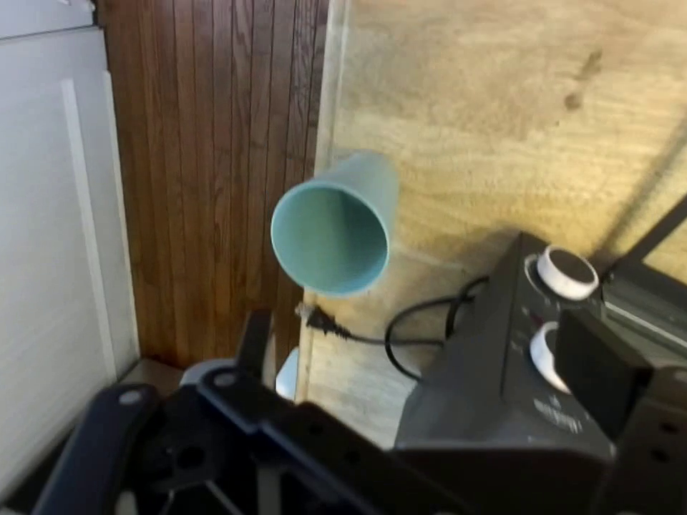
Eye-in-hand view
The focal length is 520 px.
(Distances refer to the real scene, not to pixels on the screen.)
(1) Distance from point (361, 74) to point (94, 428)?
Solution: 39.1 cm
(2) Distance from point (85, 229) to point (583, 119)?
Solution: 150.4 cm
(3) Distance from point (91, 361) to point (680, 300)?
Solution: 178.7 cm
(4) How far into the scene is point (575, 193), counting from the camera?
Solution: 43.5 cm
